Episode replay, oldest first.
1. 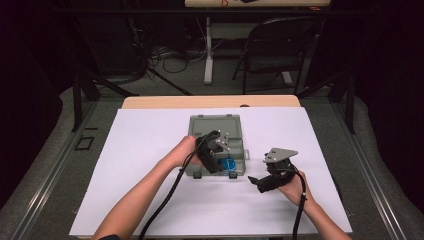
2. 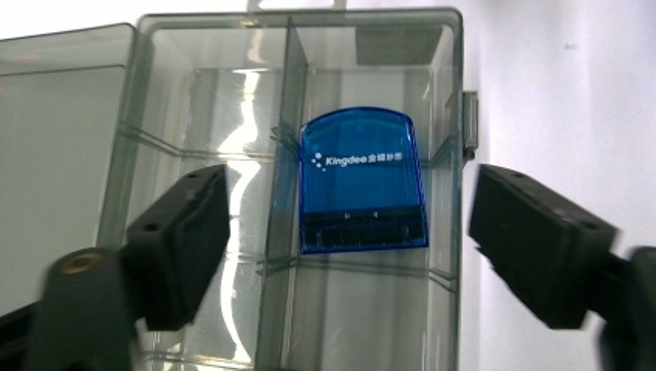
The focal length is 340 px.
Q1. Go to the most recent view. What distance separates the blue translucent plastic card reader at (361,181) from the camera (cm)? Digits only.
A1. 13.4

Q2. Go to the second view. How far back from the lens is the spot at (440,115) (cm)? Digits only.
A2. 15.1

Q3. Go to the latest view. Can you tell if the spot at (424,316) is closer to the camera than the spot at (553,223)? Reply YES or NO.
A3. NO.

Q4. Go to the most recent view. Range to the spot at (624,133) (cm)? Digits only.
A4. 14.6

